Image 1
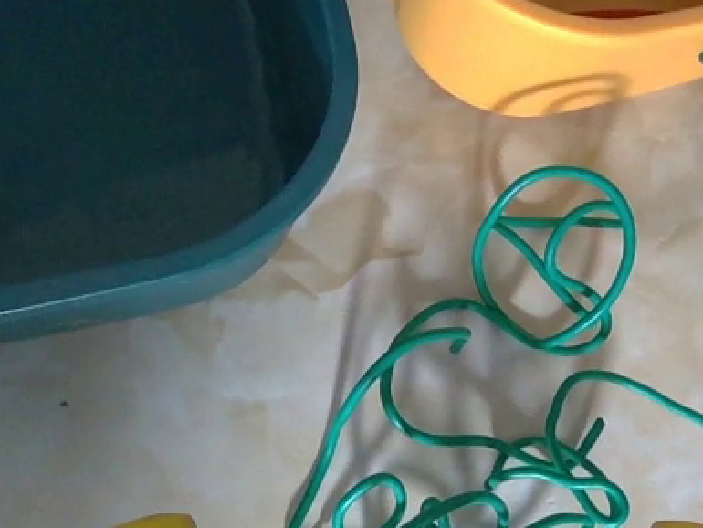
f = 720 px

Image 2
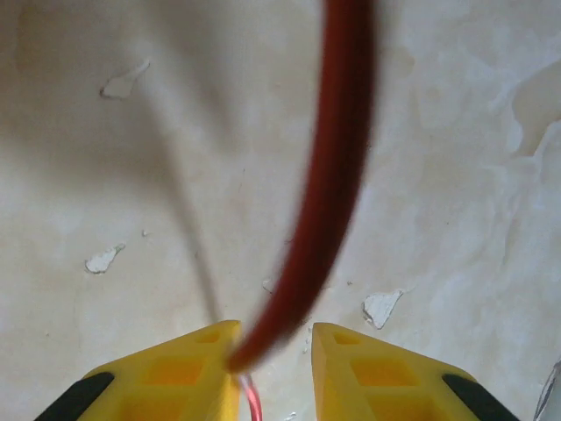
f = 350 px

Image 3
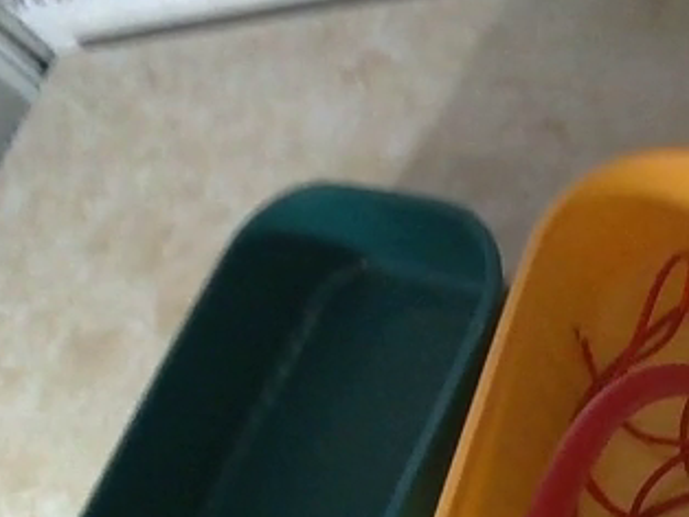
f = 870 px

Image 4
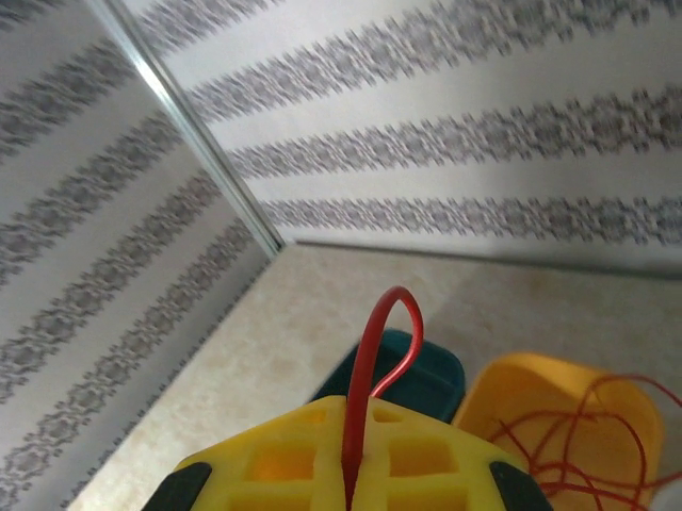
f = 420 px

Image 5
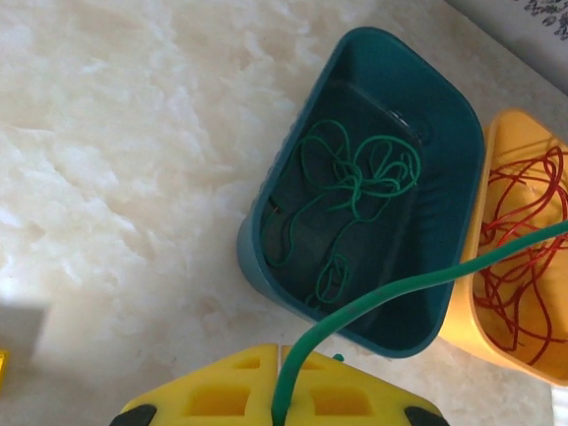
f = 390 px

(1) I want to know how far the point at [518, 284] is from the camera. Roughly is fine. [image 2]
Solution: The depth is 15 centimetres.
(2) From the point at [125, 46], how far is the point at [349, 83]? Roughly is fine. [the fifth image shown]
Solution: It comes to 20 centimetres.
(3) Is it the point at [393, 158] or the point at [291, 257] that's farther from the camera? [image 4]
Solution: The point at [291, 257] is the more distant one.
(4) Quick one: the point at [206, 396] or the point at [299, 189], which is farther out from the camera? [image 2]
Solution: I think the point at [299, 189].
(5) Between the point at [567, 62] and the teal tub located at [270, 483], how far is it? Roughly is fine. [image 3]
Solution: They're about 28 centimetres apart.
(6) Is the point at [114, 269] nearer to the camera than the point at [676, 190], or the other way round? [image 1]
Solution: The point at [114, 269], by the look of it.
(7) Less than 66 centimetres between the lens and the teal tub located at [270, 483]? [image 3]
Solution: Yep.
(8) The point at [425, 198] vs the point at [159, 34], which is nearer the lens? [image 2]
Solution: The point at [159, 34], I think.
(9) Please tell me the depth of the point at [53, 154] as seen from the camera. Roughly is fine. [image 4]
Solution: Roughly 67 centimetres from the viewpoint.
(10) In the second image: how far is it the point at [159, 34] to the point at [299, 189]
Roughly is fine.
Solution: Somewhere around 6 centimetres.
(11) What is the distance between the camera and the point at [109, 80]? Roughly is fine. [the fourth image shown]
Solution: Maybe 72 centimetres.
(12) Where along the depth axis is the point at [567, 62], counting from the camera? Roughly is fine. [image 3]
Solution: I'd estimate 48 centimetres.
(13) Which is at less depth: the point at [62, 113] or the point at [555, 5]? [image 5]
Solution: I'd say the point at [62, 113].
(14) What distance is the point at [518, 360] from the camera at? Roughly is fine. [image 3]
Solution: Close to 34 centimetres.
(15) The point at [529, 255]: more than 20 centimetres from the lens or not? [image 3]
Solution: Yep.
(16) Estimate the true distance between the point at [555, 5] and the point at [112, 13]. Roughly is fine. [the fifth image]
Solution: It's about 51 centimetres.
